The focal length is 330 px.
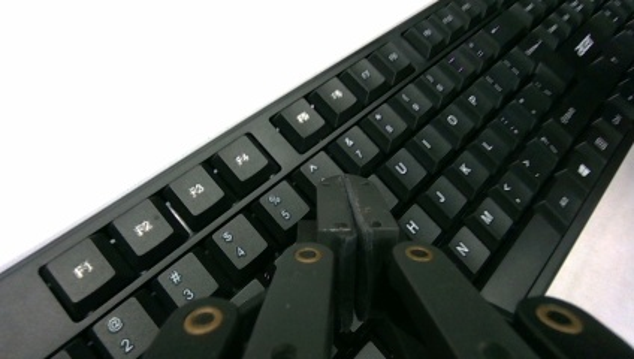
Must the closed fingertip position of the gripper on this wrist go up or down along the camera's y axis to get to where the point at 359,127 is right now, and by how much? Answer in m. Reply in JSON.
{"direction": "up", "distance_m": 0.029}

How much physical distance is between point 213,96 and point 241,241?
77 millimetres

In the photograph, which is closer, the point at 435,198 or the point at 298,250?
the point at 298,250

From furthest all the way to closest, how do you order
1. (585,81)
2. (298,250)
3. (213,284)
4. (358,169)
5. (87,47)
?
(585,81) → (87,47) → (358,169) → (213,284) → (298,250)

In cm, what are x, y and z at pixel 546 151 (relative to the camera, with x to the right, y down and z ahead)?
(10.7, -1.3, 15.0)

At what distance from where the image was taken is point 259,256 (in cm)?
10.3

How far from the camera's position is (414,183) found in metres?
0.13

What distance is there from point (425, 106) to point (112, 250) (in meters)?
0.13

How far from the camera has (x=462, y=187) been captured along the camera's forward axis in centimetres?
13.2

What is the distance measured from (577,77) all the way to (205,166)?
205 millimetres

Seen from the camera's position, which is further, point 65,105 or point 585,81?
point 585,81

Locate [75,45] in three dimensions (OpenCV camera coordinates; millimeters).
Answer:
(-107, -60, 143)

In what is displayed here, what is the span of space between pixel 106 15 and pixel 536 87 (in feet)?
0.70

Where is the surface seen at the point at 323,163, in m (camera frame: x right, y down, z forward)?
(0.002, -0.006, 0.120)

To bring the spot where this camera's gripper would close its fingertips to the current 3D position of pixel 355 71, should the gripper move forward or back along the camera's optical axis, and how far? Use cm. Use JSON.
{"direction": "forward", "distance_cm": 2.7}

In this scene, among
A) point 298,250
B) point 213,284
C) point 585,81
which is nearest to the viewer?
point 298,250

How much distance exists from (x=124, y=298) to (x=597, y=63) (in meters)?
0.26

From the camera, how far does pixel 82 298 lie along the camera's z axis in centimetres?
8.8

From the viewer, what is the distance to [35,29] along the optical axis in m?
0.14

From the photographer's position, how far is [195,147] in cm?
13.6

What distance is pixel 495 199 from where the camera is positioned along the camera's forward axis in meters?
0.13

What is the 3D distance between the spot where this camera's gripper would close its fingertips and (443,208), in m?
0.04

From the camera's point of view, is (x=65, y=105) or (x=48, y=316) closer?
(x=48, y=316)

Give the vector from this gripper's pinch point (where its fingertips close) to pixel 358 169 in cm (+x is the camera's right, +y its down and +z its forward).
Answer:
(0.6, -1.1, 1.0)

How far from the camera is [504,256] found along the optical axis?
125 millimetres

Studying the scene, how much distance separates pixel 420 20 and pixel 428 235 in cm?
11.4

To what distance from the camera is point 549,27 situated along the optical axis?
0.616ft
